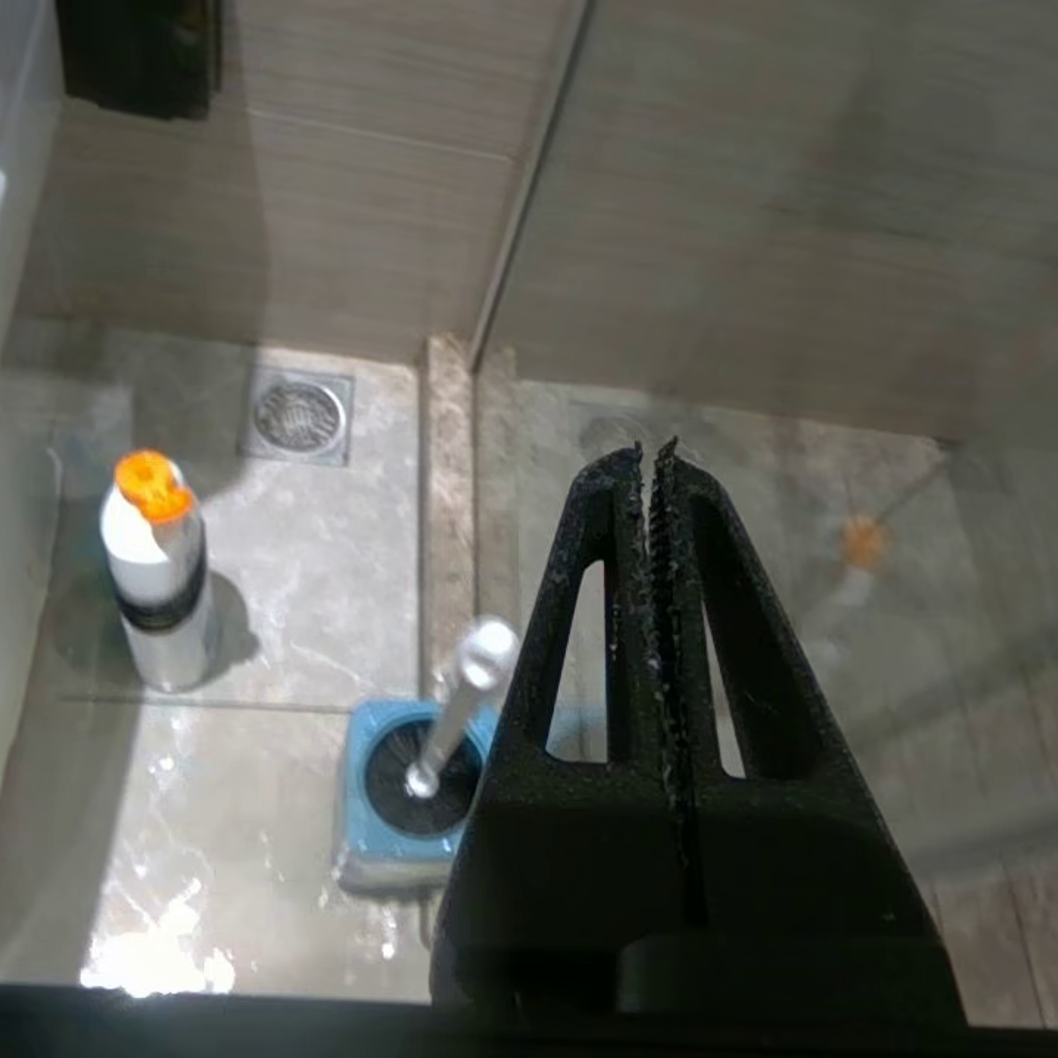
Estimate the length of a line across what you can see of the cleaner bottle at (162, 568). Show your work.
Real size ≈ 5.7 cm
Edges: (112, 579), (206, 560)
Size in the image = √((206 - 112)² + (579 - 560)²) = 96 px
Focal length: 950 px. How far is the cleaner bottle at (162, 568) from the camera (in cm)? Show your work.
Distance = focal length · real size / size in the image = 950 · 5.7 / 96 = 56.4 cm
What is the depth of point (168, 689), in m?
0.748
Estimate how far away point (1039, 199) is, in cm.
78.7
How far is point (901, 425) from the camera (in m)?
1.082
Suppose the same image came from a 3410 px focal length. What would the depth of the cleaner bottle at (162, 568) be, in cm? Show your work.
Distance = focal length · real size / size in the image = 3410 · 5.7 / 96 = 202.5 cm
